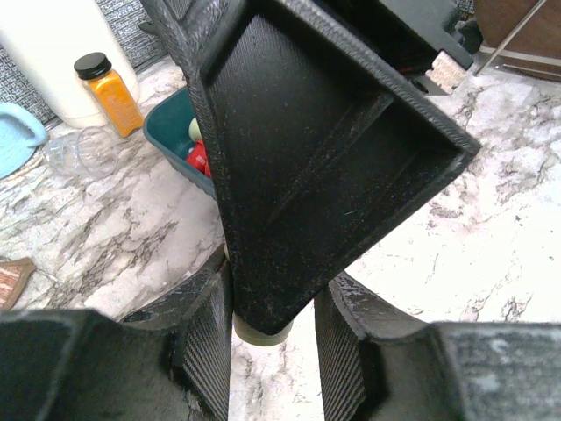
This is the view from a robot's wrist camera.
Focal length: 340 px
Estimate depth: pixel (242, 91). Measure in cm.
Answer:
7.9
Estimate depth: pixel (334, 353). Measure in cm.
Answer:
8.2
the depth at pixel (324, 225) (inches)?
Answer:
3.6
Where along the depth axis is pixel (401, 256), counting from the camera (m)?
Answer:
0.328
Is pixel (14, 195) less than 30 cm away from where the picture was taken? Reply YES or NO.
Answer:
NO.
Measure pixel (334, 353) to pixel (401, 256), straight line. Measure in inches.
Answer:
10.5
